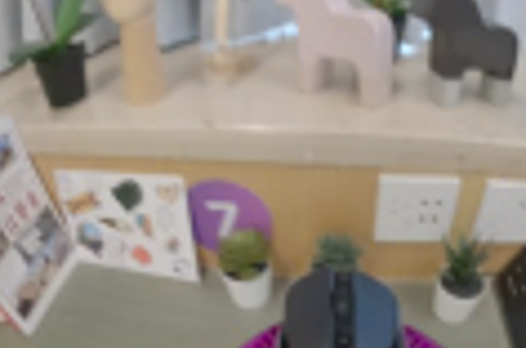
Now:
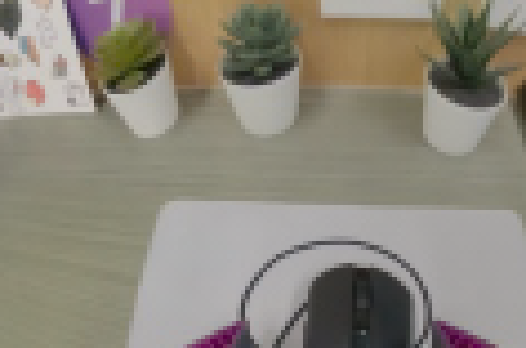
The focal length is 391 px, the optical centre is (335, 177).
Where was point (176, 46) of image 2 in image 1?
[274, 252]
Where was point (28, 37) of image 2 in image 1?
[146, 216]
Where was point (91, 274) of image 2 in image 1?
out of view
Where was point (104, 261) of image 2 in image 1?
out of view
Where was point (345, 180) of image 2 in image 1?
hidden
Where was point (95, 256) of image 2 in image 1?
out of view
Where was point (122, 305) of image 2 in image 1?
out of view
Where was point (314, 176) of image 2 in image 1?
hidden
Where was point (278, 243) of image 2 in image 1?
out of view
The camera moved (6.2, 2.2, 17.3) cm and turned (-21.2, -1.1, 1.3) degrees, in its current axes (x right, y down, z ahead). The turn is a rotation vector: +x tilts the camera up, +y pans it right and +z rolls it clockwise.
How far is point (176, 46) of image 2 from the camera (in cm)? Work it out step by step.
Same point in image 1: (274, 252)
Lens distortion: too large to triangulate
Depth by eye ≈ 29.2 cm
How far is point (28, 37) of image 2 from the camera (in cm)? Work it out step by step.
Same point in image 1: (146, 216)
Lens distortion: too large to triangulate
Depth by eye ≈ 25.9 cm
